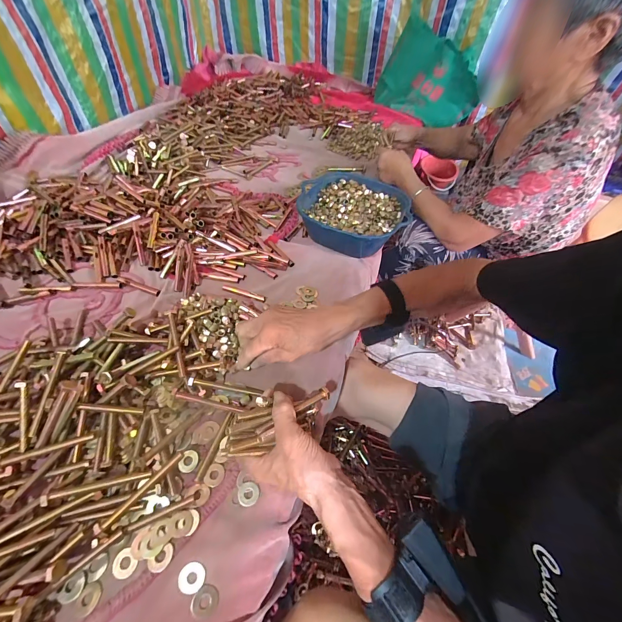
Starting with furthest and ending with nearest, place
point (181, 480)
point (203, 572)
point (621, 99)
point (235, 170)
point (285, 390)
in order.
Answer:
point (621, 99) → point (235, 170) → point (285, 390) → point (181, 480) → point (203, 572)

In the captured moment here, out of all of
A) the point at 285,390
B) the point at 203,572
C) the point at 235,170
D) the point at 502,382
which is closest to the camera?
the point at 203,572

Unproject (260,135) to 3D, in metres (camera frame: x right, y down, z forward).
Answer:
(-0.164, -0.571, 0.956)

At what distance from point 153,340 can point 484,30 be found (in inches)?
55.80

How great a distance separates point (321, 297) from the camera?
1.785 ft

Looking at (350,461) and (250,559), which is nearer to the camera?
(250,559)

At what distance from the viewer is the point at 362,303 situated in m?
0.418

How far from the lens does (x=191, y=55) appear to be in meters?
1.166

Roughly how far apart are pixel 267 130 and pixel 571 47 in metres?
0.769

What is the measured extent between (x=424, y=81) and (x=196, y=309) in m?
1.208

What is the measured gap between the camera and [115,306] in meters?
0.507

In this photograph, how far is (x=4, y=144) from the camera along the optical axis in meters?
0.718

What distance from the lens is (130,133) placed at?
85.0 cm

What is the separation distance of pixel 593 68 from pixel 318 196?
0.544 meters

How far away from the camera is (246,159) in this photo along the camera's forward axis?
2.828ft

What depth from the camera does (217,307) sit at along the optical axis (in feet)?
1.593

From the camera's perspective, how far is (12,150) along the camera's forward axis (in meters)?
0.713

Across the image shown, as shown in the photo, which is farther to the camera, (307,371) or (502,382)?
(502,382)

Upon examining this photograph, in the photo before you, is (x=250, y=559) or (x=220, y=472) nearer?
(x=250, y=559)

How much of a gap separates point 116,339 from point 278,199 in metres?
0.497

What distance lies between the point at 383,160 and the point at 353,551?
2.691ft

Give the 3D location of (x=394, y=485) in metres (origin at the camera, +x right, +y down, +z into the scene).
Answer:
(0.176, 0.366, 0.615)

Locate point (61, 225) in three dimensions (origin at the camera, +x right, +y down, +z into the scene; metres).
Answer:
(-0.502, -0.173, 0.591)
